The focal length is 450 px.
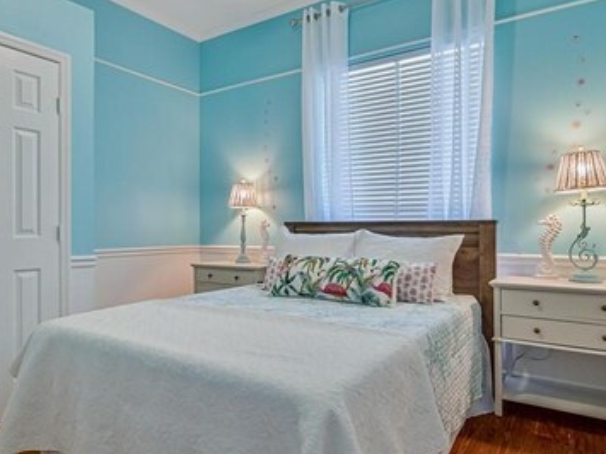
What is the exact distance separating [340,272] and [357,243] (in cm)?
43

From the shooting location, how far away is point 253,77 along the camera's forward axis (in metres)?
4.05

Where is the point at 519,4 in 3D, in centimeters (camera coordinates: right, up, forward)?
(135, 140, 293)

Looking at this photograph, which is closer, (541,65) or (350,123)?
(541,65)

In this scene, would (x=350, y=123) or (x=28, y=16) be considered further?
(x=350, y=123)

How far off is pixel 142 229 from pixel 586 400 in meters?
3.36

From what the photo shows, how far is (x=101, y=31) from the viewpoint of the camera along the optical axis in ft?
11.4

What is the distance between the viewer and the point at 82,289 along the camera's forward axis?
2913 millimetres

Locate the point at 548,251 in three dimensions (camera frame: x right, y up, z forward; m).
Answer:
(1.41, -0.15, 2.67)

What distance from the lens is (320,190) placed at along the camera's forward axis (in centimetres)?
355

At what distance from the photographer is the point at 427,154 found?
3222 millimetres

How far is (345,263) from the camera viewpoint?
2.59m

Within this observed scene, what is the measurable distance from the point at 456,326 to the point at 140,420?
58.8 inches

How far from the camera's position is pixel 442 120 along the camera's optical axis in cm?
306

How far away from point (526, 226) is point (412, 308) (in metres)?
1.10

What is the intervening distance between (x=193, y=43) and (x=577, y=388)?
419 centimetres

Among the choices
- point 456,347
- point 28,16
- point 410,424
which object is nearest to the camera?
point 410,424

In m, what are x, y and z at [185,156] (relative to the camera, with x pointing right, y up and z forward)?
(-1.15, 0.68, 4.27)

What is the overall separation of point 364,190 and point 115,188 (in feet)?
6.61

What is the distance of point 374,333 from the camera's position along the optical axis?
5.78ft

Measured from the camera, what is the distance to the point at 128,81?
12.1ft

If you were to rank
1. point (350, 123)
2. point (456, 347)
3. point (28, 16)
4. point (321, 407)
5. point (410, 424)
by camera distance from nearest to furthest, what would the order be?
point (321, 407), point (410, 424), point (456, 347), point (28, 16), point (350, 123)
